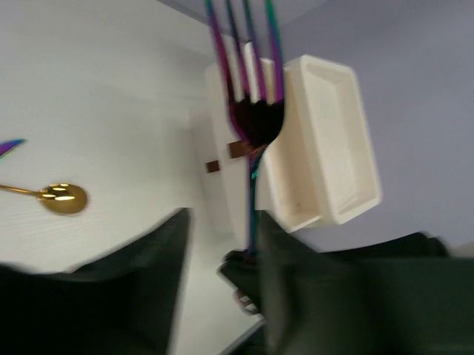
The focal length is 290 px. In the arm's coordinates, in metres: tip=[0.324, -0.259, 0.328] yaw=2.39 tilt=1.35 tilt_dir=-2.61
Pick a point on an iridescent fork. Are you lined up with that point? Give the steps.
Iridescent fork: pixel (255, 122)
Spot straight below the gripper: (18, 249)
Offset right in the image ≈ 0.012 m
Offset up in the image ≈ 0.055 m
Image right, in the arm's axes = (cos(yaw), sin(yaw)) = (cos(2.39), sin(2.39)) = (-0.731, 0.683)
Image up, in the arm's axes = (-sin(yaw), cos(yaw)) = (-0.683, -0.731)
Move = offset right × image right + offset up × image up = 0.012 × (-0.731, 0.683) + 0.055 × (-0.683, -0.731) = (-0.046, -0.032) m
New position = tip + move = (0.324, -0.259) + (-0.046, -0.032) = (0.278, -0.291) m
Length of the move = √((-0.046)² + (-0.032)²) = 0.056 m
Lined up (within 0.02 m)? 0.056 ≥ 0.02, so no
